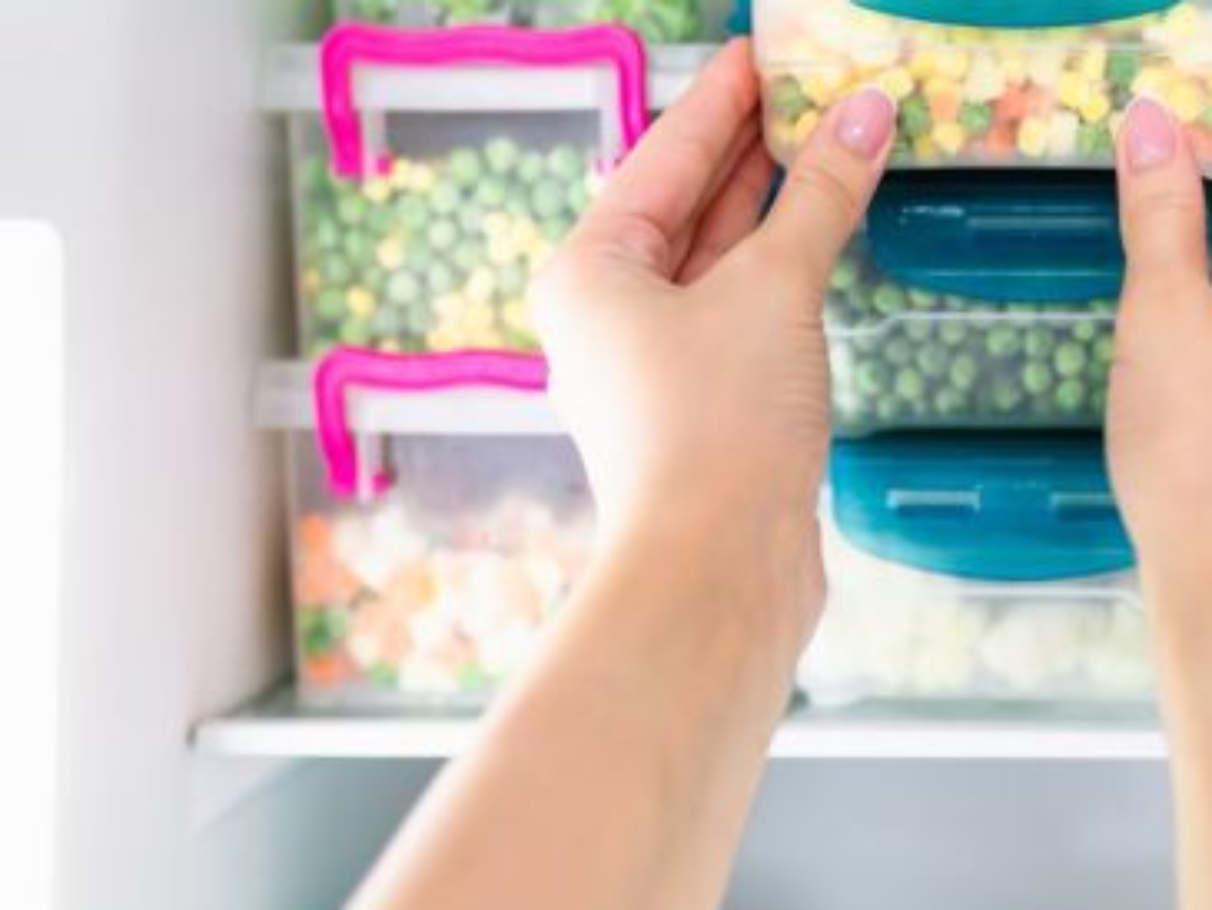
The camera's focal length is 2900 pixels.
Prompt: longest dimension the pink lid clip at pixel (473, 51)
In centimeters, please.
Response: 9.1

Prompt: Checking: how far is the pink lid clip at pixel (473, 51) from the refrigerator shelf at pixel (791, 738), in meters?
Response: 0.213

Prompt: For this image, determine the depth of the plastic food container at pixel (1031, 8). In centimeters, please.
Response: 77.7

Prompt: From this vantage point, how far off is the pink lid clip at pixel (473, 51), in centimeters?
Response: 81.4

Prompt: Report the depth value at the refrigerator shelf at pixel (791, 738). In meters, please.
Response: 0.799

